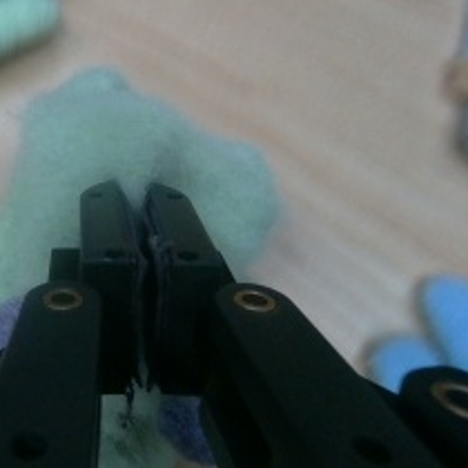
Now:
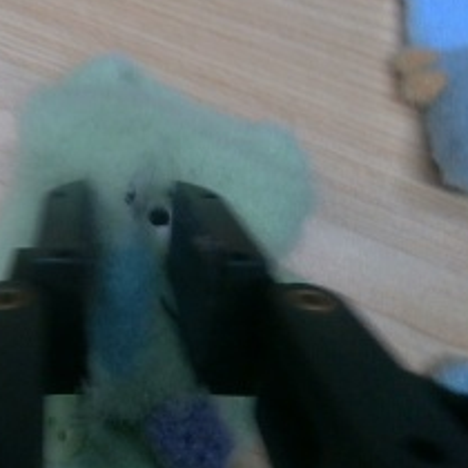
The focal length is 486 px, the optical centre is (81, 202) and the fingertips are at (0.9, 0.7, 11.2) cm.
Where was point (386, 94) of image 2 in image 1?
[437, 86]
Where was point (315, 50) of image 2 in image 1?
[388, 42]
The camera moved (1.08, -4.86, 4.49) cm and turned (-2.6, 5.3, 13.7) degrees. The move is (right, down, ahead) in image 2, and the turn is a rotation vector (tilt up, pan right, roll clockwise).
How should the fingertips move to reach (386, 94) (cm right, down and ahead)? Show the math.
In image 1: (437, 86)
Lens distortion: small
Corrected for the turn = (437, 86) rotated by (2.6, -5.3, -13.7) degrees = (340, -3)
Parallax in y = -3 - 94 = -97 px
Pixels from centre = -3 - 202 = -205 px
Depth = (focal length · move down - pixels from centre · move ahead) / parallax = (486 · (-4.86) - (-205) · 4.49) / (-97) = (-2361.96 - (-920.45)) / (-97) = -1441.51 / (-97) = 14.9 cm
Right of the camera = (x - centre x) · depth / focal length = (386 - 81) · 14.9 / 486 = 9.4 cm
Down from the camera = (y - centre y) · depth / focal length = (94 - 202) · 14.9 / 486 = -3.3 cm
Offset = (right, down, depth) - fingertips = (9.4, -3.3, 14.9) - (0.9, 0.7, 11.2) = (8.5, -4.0, 3.7) cm
Would closing now pinch that exact spot? no
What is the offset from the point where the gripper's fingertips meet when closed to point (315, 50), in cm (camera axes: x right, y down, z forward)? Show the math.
In image 1: (388, 42)
Lens distortion: small
Corrected for the turn = (388, 42) rotated by (2.6, -5.3, -13.7) degrees = (287, -36)
Parallax in y = -36 - 50 = -86 px
Pixels from centre = -36 - 202 = -238 px
Depth = (focal length · move down - pixels from centre · move ahead) / parallax = (486 · (-4.86) - (-238) · 4.49) / (-86) = (-2361.96 - (-1068.62)) / (-86) = -1293.34 / (-86) = 15.0 cm
Right of the camera = (x - centre x) · depth / focal length = (315 - 81) · 15.0 / 486 = 7.2 cm
Down from the camera = (y - centre y) · depth / focal length = (50 - 202) · 15.0 / 486 = -4.7 cm
Offset = (right, down, depth) - fingertips = (7.2, -4.7, 15.0) - (0.9, 0.7, 11.2) = (6.3, -5.4, 3.8) cm
Would closing now pinch that exact spot? no
